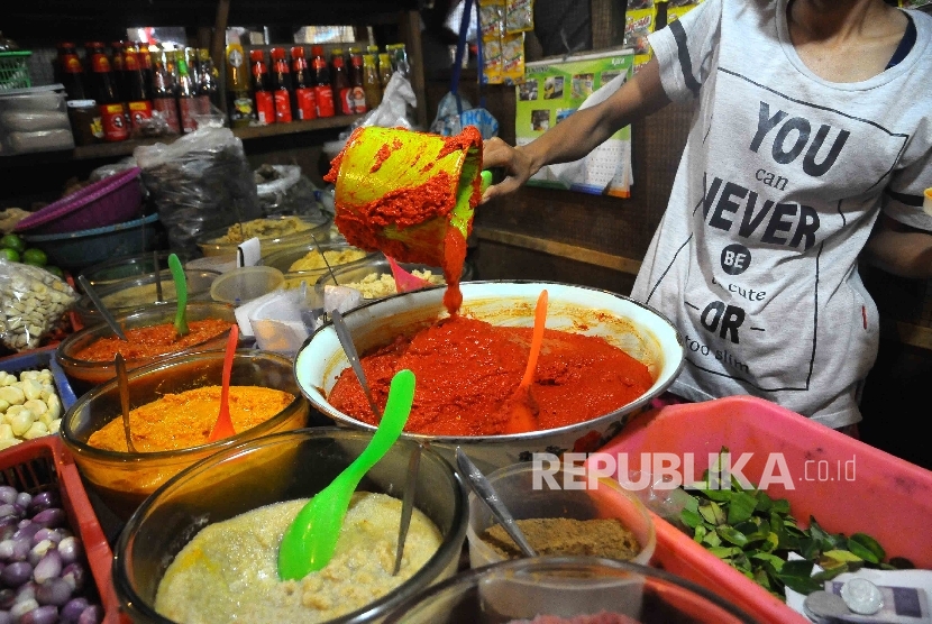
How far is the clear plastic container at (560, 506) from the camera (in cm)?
76.1
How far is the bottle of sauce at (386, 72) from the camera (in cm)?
316.0
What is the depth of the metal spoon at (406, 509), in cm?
77.0
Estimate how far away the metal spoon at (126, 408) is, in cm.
108.8
